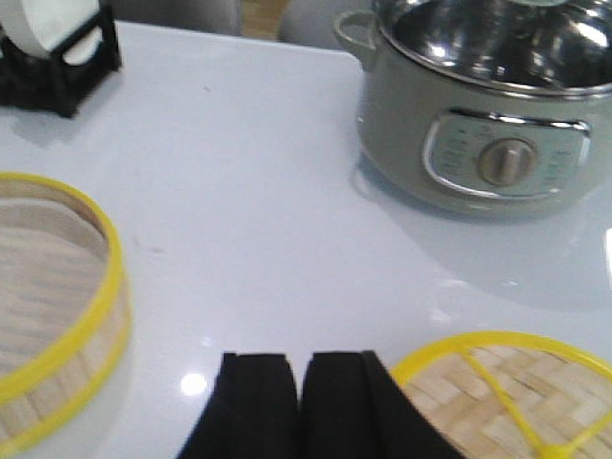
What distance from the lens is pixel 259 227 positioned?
1.718 feet

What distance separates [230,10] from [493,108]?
0.458 m

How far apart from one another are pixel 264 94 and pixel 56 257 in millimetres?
325

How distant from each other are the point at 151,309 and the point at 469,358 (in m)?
0.232

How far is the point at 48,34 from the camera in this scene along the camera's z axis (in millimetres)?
607

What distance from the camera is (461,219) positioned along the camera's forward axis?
0.546 metres

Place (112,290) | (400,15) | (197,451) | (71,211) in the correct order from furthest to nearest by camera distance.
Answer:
(400,15) → (71,211) → (112,290) → (197,451)

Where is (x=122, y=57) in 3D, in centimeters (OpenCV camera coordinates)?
(-22.2, -20.7, 72.6)

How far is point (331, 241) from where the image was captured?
0.515 meters

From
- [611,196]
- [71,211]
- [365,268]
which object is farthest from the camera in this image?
[611,196]

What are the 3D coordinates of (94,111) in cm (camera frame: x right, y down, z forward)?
(-22.6, -12.6, 63.8)

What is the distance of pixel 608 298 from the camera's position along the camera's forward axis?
48.7 centimetres

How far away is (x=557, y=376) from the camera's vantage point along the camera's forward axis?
0.402 m

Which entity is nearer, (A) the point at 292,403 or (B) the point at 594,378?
(A) the point at 292,403

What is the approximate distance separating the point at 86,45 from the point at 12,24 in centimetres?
7.7

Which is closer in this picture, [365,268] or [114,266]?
[114,266]

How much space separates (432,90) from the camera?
0.465m

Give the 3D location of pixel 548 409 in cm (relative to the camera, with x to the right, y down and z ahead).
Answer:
(14.9, 11.1, 37.5)

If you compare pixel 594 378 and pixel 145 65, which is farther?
pixel 145 65

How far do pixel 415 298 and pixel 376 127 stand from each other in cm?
15.7

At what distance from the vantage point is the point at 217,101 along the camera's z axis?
0.665 metres

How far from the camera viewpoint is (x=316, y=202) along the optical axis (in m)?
0.551

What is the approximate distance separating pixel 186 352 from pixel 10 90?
1.250ft
